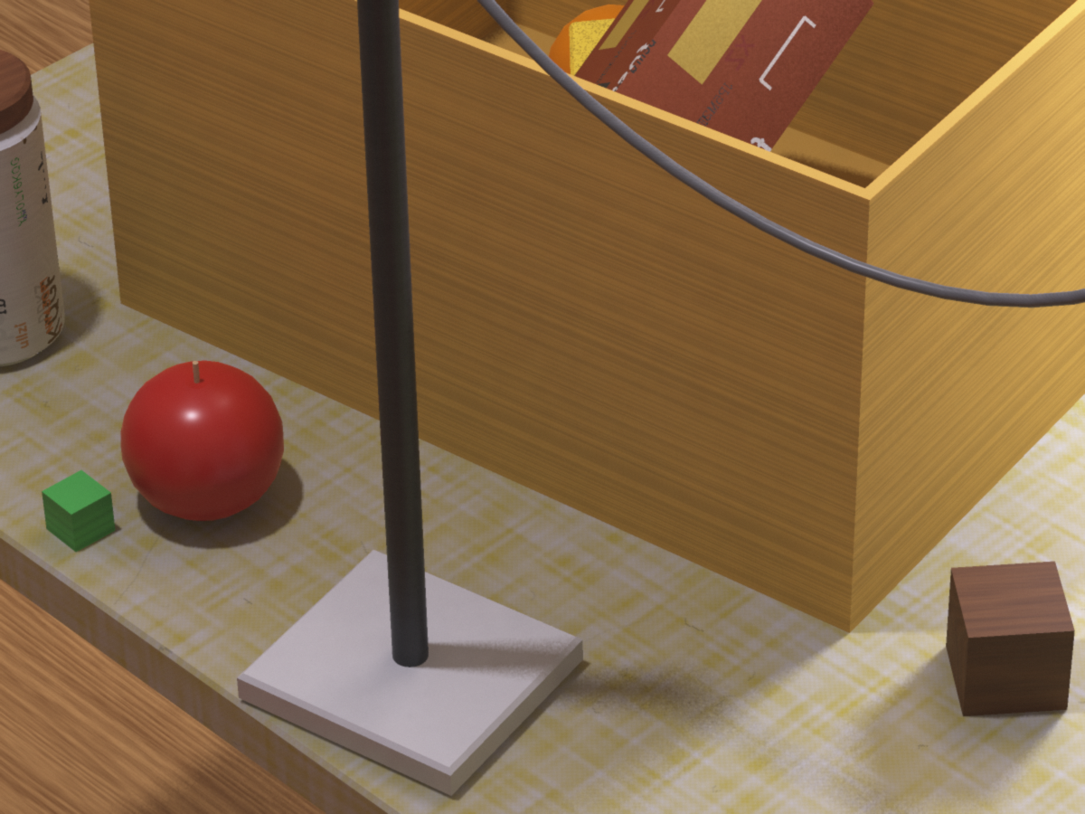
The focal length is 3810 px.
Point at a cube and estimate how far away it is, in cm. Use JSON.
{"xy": [79, 510], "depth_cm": 162.0}
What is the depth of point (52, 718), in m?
2.43
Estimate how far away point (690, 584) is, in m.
1.61
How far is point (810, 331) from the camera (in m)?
1.50
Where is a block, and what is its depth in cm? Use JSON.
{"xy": [1009, 638], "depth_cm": 151.8}
